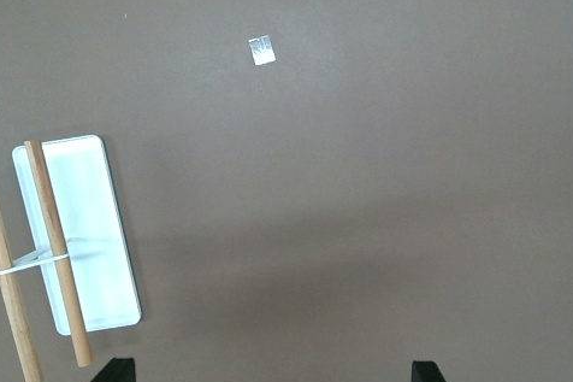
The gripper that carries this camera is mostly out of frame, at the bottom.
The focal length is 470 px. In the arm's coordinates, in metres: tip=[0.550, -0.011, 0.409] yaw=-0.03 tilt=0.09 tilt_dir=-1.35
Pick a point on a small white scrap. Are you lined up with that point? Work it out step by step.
Small white scrap: pixel (261, 50)
Going straight down, the gripper lands at: (289, 185)
Error right in the image: about -0.028 m
Error up in the image: about 0.160 m
Image right, in the arm's axes = (cos(yaw), sin(yaw)) = (cos(-0.03), sin(-0.03)) = (1.000, -0.030)
Image up, in the arm's axes = (-sin(yaw), cos(yaw)) = (0.030, 1.000)
Move = error right * image right + error up * image up = -0.028 * (1.000, -0.030) + 0.160 * (0.030, 1.000) = (-0.023, 0.161) m
New position = tip + move = (0.550, -0.011) + (-0.023, 0.161) = (0.527, 0.150) m
Length of the move = sqrt((-0.023)^2 + 0.161^2) = 0.163 m
Lined up (within 0.02 m)? 0.163 >= 0.02, so no
